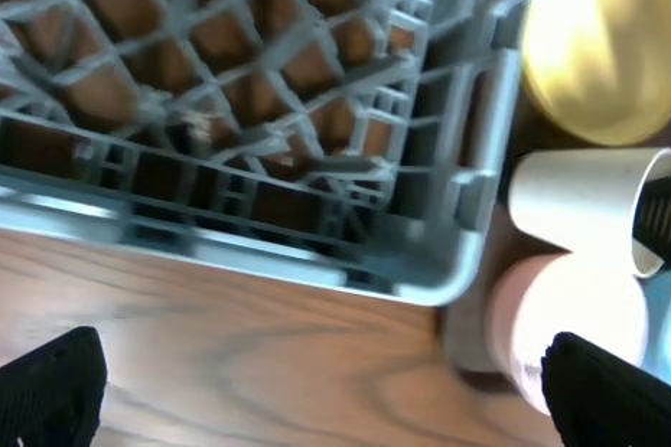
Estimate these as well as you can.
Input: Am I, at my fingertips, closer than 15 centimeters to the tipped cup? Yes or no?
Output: No.
